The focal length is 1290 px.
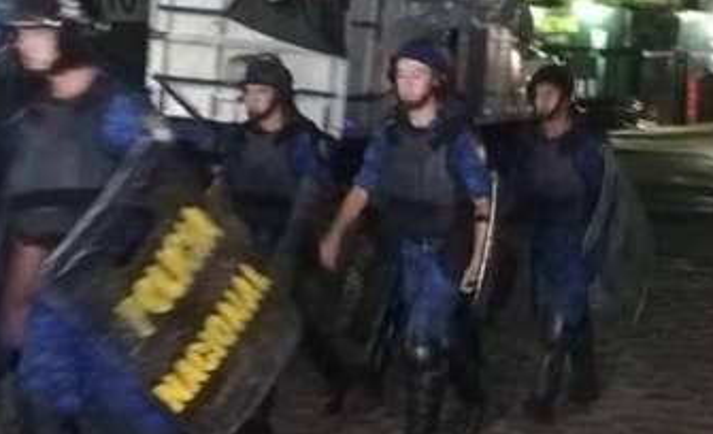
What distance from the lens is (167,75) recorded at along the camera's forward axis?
43.4 ft

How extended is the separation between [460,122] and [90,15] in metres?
1.72

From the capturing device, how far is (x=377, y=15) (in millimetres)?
13316

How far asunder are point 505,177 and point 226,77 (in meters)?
6.89

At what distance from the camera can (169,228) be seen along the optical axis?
3.93m

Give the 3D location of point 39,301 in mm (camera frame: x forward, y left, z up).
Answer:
(3843, 939, -249)

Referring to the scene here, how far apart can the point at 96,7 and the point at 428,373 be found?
2.10 m

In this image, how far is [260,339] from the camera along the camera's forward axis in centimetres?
423

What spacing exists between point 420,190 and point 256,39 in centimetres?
786

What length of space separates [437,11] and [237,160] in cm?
925

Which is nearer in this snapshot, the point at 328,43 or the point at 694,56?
the point at 328,43

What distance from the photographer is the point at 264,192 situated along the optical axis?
19.2 feet

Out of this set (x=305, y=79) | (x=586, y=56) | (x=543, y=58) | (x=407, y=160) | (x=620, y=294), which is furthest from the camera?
(x=586, y=56)

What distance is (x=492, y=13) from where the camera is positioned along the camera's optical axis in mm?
16956

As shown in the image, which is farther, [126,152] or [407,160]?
[407,160]

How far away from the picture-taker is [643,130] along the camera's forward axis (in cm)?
3668

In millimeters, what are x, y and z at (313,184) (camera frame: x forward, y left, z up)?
(5767, 190, 148)

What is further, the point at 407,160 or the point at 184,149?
the point at 407,160

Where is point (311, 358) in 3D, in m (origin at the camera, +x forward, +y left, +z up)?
(6.38, 0.22, -0.70)

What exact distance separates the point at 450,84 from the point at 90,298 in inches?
80.2

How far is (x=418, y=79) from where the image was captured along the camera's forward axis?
511 cm

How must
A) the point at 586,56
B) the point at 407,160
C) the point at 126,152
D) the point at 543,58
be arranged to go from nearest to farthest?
the point at 126,152 → the point at 407,160 → the point at 543,58 → the point at 586,56

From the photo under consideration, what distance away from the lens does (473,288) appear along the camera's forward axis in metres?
5.30
